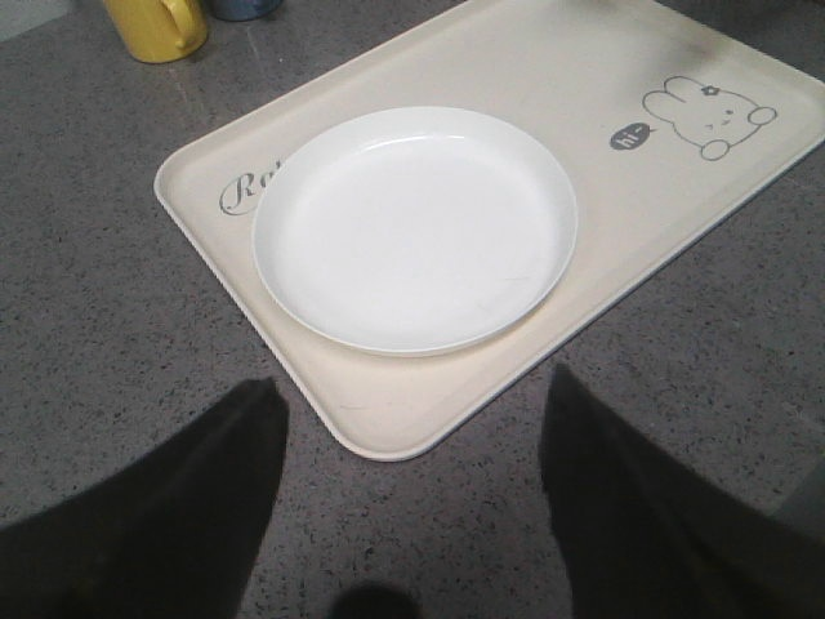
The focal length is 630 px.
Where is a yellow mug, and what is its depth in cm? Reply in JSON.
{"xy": [161, 31], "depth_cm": 48.6}
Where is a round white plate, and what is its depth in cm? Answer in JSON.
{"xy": [417, 228], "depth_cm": 37.6}
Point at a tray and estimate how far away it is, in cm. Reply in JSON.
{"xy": [668, 121], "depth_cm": 41.6}
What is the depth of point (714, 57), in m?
0.451
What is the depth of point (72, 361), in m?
0.345
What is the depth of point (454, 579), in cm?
26.4
